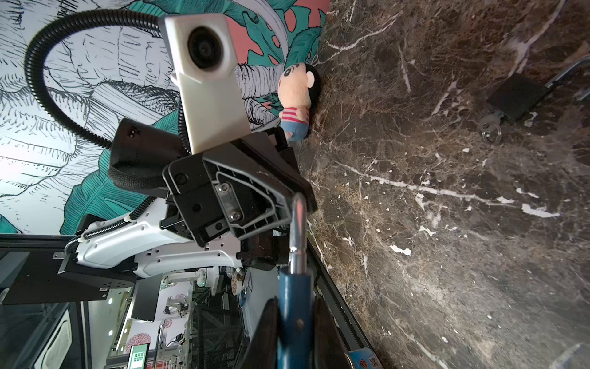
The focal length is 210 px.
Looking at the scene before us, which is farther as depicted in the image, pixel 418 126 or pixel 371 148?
pixel 371 148

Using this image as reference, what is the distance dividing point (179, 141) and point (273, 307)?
0.190 meters

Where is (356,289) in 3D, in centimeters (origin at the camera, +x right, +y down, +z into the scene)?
(10.4, 15.1, 33.9)

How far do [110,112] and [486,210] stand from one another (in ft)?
2.466

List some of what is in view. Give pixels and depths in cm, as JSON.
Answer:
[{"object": "blue padlock", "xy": [292, 303], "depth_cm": 7.3}]

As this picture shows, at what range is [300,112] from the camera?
50.6 centimetres

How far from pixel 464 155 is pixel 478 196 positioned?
0.146 feet

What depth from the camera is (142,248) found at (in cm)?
31.5

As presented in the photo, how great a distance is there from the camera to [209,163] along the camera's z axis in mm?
141

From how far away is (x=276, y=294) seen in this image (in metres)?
0.595

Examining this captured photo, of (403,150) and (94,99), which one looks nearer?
(403,150)

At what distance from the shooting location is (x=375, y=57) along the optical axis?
1.196 ft

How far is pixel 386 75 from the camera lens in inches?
13.27

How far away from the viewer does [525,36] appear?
196 mm

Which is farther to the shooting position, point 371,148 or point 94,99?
point 94,99

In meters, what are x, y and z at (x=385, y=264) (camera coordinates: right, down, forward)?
(0.133, 0.099, 0.297)

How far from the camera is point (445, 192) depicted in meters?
0.239

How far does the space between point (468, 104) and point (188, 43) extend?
0.278 meters
